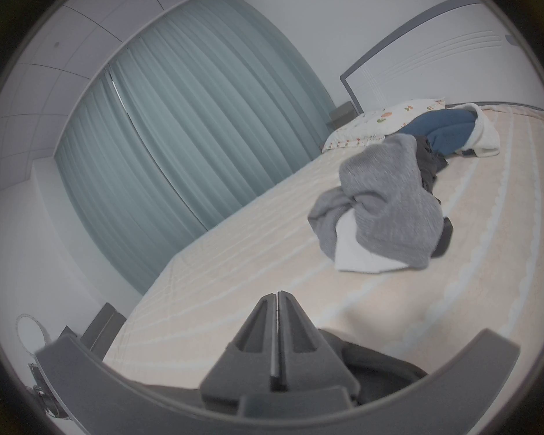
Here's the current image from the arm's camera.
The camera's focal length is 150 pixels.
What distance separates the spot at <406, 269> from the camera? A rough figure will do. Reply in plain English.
Estimated at 13 cm.

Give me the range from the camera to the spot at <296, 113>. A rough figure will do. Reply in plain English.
Close to 119 cm.

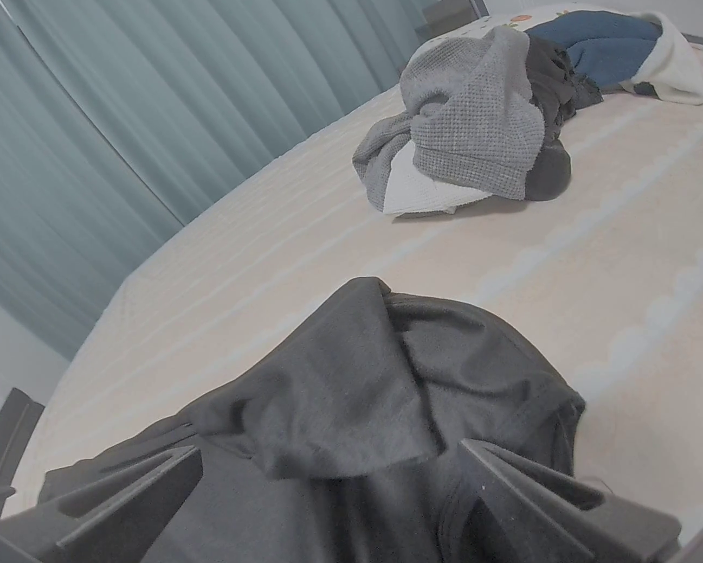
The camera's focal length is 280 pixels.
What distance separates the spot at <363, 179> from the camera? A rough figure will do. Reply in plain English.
Estimated at 33 cm.

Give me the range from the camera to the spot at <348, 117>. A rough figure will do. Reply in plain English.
Close to 89 cm.

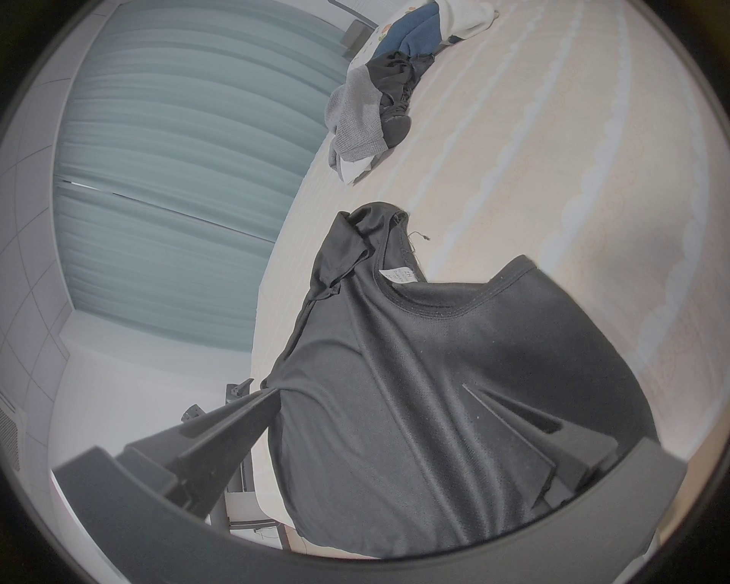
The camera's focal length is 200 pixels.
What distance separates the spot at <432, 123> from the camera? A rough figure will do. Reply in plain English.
Estimated at 21 cm.

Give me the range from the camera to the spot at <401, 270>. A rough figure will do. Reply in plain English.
Close to 18 cm.

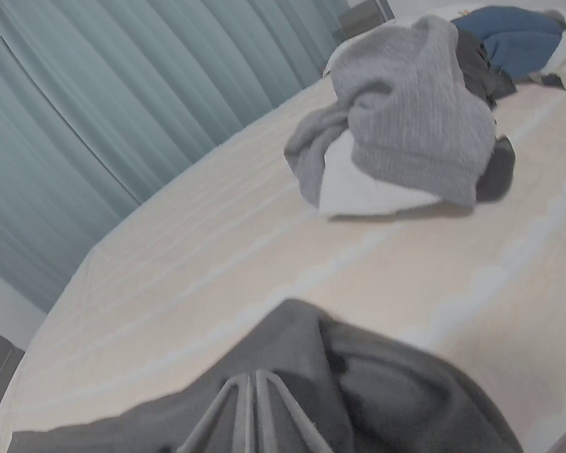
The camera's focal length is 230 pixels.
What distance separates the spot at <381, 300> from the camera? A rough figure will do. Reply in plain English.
Estimated at 13 cm.

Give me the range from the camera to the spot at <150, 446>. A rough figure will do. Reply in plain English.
Close to 8 cm.

